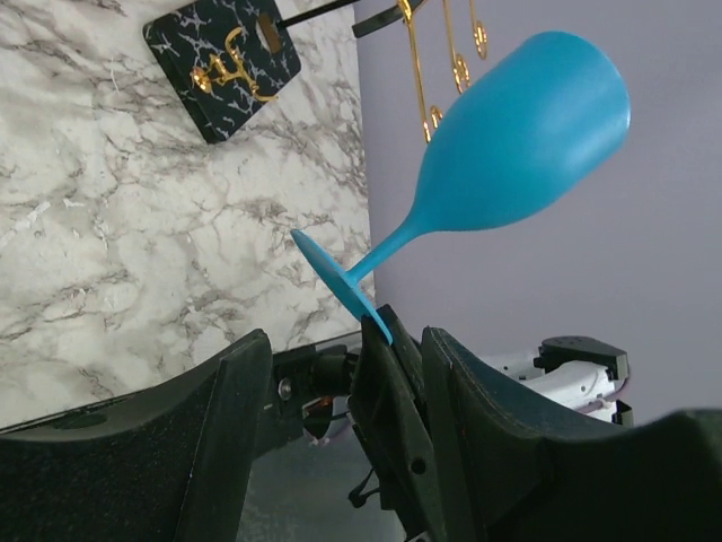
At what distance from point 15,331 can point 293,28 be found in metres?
0.614

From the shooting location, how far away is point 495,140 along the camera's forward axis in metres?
0.206

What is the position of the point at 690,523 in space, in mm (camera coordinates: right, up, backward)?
(25, -19, -34)

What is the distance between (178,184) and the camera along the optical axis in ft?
1.602

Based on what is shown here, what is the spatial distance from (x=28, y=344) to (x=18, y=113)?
184 mm

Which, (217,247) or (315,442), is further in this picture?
(315,442)

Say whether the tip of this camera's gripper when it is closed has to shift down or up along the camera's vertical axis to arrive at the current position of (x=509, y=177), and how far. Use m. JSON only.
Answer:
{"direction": "up", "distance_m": 0.065}

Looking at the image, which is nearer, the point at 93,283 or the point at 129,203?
the point at 93,283

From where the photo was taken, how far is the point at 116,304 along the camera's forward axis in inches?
16.28

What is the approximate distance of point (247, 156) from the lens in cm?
59.7

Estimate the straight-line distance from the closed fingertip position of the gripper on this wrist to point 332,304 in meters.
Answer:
0.628

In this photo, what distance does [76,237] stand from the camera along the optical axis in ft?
1.257

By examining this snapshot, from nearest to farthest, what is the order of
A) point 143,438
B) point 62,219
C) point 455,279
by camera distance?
point 143,438 → point 62,219 → point 455,279

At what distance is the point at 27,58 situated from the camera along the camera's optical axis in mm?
359

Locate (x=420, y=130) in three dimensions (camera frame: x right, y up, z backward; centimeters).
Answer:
(11.4, 30.3, -91.4)

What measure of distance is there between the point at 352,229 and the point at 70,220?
539mm

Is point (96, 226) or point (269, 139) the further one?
point (269, 139)

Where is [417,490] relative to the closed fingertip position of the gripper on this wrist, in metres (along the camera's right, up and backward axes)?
(0.034, -0.090, -0.075)

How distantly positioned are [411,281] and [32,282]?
0.687 metres

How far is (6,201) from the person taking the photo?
0.337m

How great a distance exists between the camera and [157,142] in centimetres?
46.7

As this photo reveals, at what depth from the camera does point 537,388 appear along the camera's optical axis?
17.43 inches

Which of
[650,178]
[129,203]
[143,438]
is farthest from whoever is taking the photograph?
[650,178]

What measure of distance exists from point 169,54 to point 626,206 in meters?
0.731

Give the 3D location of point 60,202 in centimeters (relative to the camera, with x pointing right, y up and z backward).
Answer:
(-26.0, 6.3, -37.3)

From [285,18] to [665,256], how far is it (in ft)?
2.425

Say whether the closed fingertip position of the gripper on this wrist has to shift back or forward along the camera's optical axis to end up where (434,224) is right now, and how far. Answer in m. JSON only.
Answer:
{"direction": "forward", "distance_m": 0.077}
